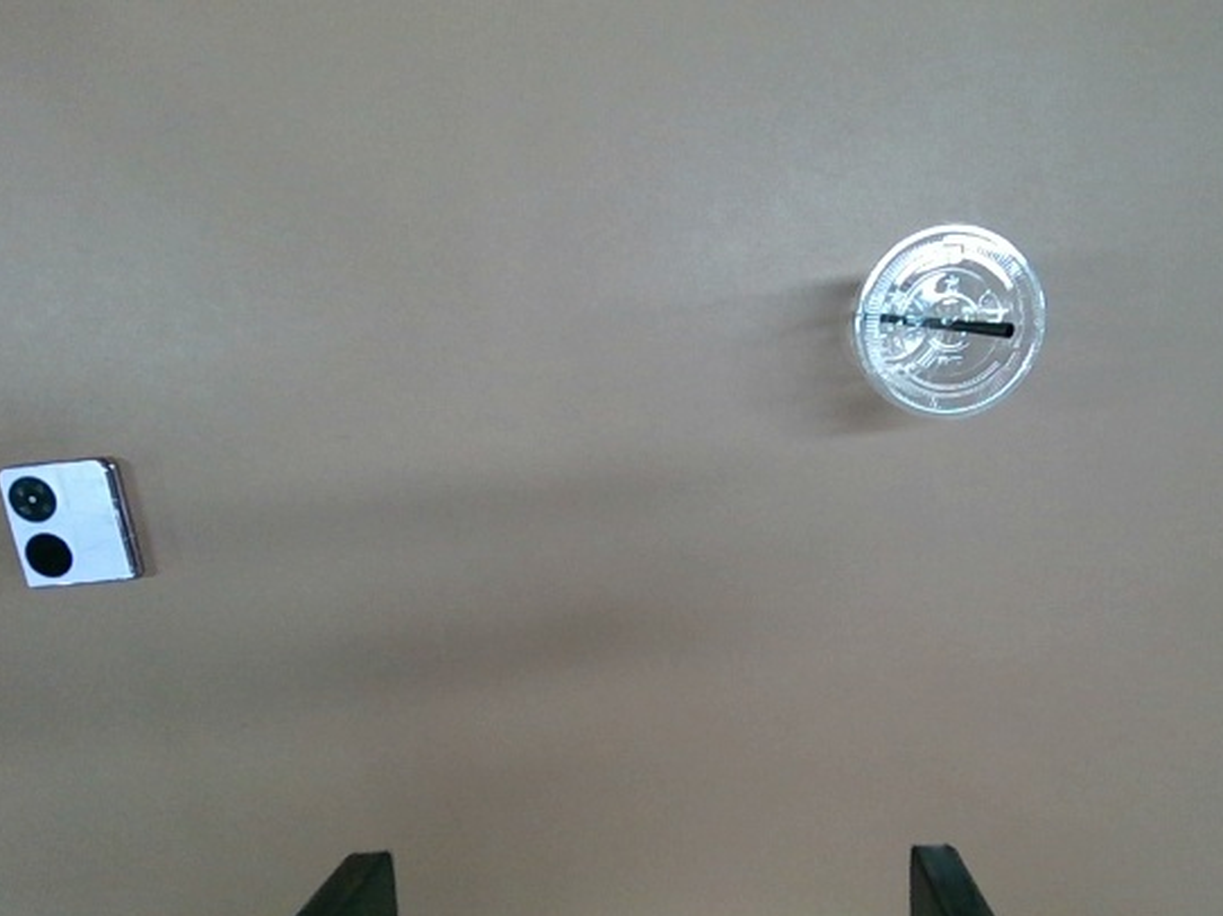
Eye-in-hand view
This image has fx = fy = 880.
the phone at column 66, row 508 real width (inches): 3
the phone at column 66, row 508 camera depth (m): 0.59
